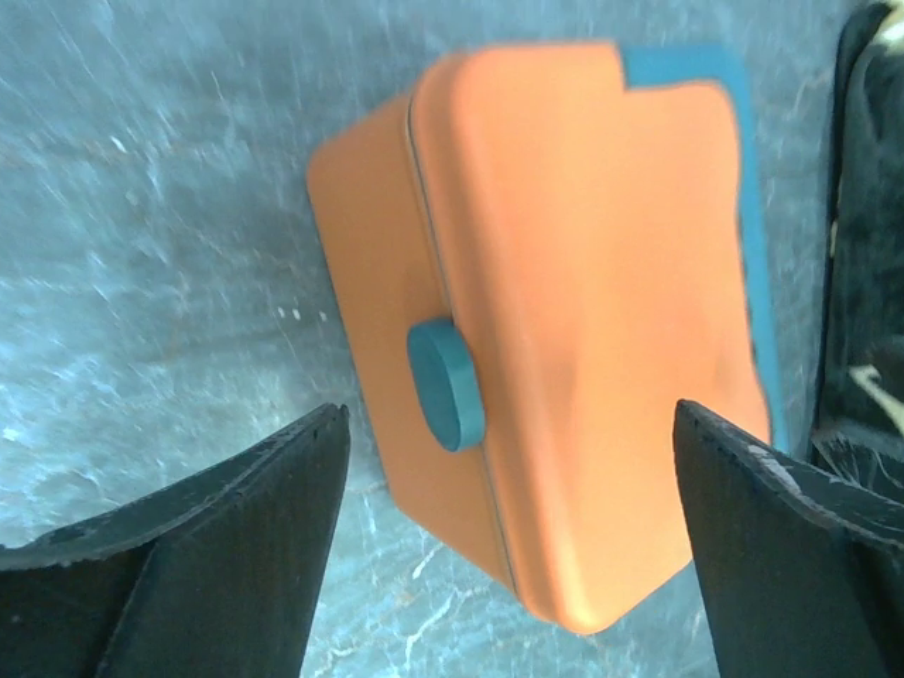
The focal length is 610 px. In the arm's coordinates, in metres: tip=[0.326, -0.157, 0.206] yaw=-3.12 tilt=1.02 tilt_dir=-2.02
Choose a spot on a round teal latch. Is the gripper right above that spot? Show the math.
Round teal latch: pixel (447, 391)
Going straight down, the gripper lands at: (285, 375)
Gap right in the image ≈ 0.016 m
Gap up in the image ≈ 0.002 m
Image right, in the arm's axes = (cos(yaw), sin(yaw)) = (cos(-3.12), sin(-3.12)) = (-1.000, -0.022)
Image up, in the arm's axes = (-sin(yaw), cos(yaw)) = (0.022, -1.000)
Move = gap right × image right + gap up × image up = 0.016 × (-1.000, -0.022) + 0.002 × (0.022, -1.000) = (-0.016, -0.002) m
New position = tip + move = (0.326, -0.157) + (-0.016, -0.002) = (0.310, -0.159) m
Distance to move = √((-0.016)² + (-0.002)²) = 0.016 m
Lined up (within 0.02 m)? 0.016 < 0.02, so yes
